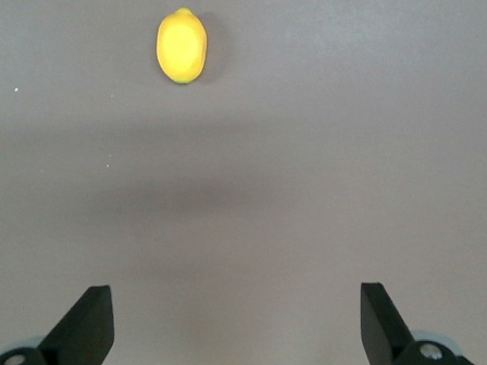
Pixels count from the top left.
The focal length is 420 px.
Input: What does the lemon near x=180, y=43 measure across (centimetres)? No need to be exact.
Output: 6 centimetres.
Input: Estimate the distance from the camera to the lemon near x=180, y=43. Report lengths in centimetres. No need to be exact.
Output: 49 centimetres.
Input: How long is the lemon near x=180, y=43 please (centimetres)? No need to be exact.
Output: 9 centimetres.
